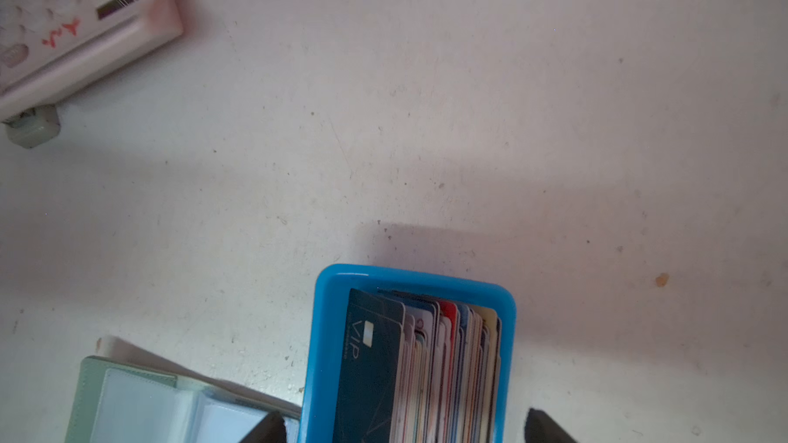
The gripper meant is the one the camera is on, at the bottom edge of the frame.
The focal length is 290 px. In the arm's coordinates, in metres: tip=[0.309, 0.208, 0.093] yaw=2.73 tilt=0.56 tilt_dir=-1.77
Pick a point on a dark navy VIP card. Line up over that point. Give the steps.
Dark navy VIP card: at (369, 389)
Where the gripper would land: (408, 389)
Offset right in the picture ~ -0.020 m
Offset up in the picture ~ -0.004 m
Picture right, in the arm's axes = (cos(yaw), sin(yaw)) = (cos(2.73), sin(2.73)) = (-0.916, 0.400)
Picture up, in the arm's axes = (-sin(yaw), cos(yaw)) = (-0.400, -0.916)
Move = offset right * picture right + offset up * picture up = -0.020 * (-0.916, 0.400) + (-0.004) * (-0.400, -0.916) = (0.020, -0.004) m
Target = tip + move = (0.309, 0.208) + (0.020, -0.004) = (0.329, 0.204) m
Distance to move = sqrt(0.020**2 + (-0.004)**2) = 0.02040 m
Already lined up (within 0.02 m)? 0.02040 >= 0.02, so no
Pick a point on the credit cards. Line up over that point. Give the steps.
Credit cards: at (435, 398)
Where the gripper would land: (408, 389)
Offset right in the picture ~ 0.011 m
Offset up in the picture ~ -0.004 m
Picture right, in the arm's axes = (cos(yaw), sin(yaw)) = (cos(2.73), sin(2.73)) = (-0.916, 0.400)
Picture up, in the arm's axes = (-sin(yaw), cos(yaw)) = (-0.400, -0.916)
Move = offset right * picture right + offset up * picture up = 0.011 * (-0.916, 0.400) + (-0.004) * (-0.400, -0.916) = (-0.008, 0.008) m
Target = tip + move = (0.309, 0.208) + (-0.008, 0.008) = (0.301, 0.216) m
Distance to move = sqrt((-0.008)**2 + 0.008**2) = 0.011 m
Already lined up (within 0.02 m)? 0.011 < 0.02, so yes
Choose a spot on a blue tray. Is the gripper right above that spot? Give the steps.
Blue tray: at (312, 362)
Where the gripper would land: (408, 389)
Offset right in the picture ~ -0.047 m
Offset up in the picture ~ 0.008 m
Picture right, in the arm's axes = (cos(yaw), sin(yaw)) = (cos(2.73), sin(2.73)) = (-0.916, 0.400)
Picture up, in the arm's axes = (-sin(yaw), cos(yaw)) = (-0.400, -0.916)
Move = offset right * picture right + offset up * picture up = -0.047 * (-0.916, 0.400) + 0.008 * (-0.400, -0.916) = (0.040, -0.026) m
Target = tip + move = (0.309, 0.208) + (0.040, -0.026) = (0.349, 0.182) m
Distance to move = sqrt(0.040**2 + (-0.026)**2) = 0.048 m
Lined up (within 0.02 m)? 0.048 >= 0.02, so no
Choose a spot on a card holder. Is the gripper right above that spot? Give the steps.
Card holder: at (135, 435)
Where the gripper would land: (408, 389)
Offset right in the picture ~ -0.178 m
Offset up in the picture ~ -0.046 m
Picture right, in the arm's axes = (cos(yaw), sin(yaw)) = (cos(2.73), sin(2.73)) = (-0.916, 0.400)
Picture up, in the arm's axes = (-sin(yaw), cos(yaw)) = (-0.400, -0.916)
Move = offset right * picture right + offset up * picture up = -0.178 * (-0.916, 0.400) + (-0.046) * (-0.400, -0.916) = (0.181, -0.029) m
Target = tip + move = (0.309, 0.208) + (0.181, -0.029) = (0.490, 0.179) m
Distance to move = sqrt(0.181**2 + (-0.029)**2) = 0.183 m
Lined up (within 0.02 m)? 0.183 >= 0.02, so no
